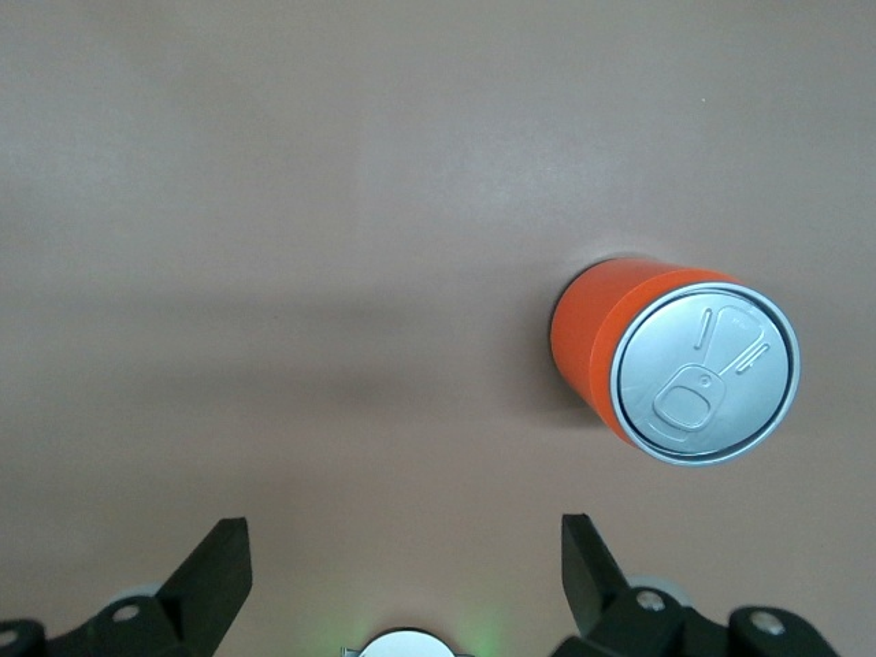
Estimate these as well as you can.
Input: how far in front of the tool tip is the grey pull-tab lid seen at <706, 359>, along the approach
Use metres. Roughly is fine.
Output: Roughly 0.28 m.
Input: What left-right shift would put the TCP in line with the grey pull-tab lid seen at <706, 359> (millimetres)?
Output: 238 mm right.
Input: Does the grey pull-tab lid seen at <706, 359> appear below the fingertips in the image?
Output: No.
